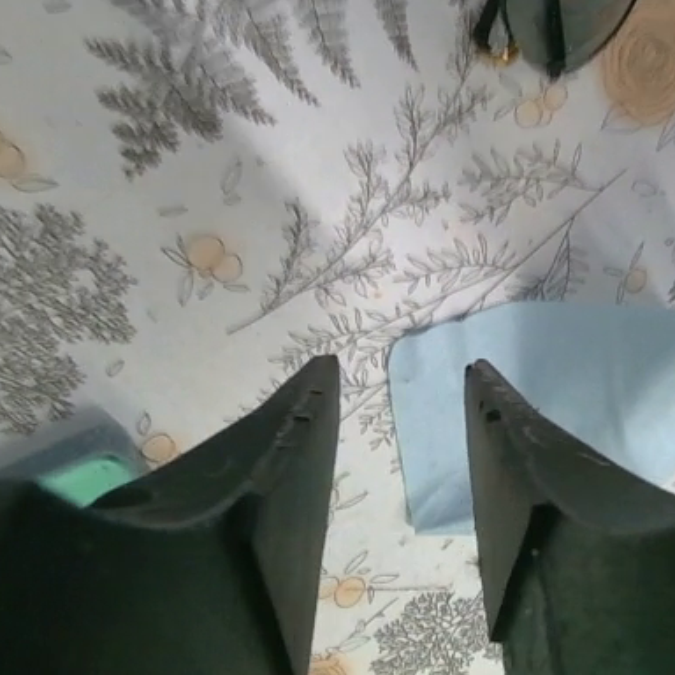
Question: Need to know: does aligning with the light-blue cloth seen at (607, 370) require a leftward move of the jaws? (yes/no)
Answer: No.

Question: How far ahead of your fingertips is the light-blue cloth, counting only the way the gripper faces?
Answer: Approximately 2.1 inches.

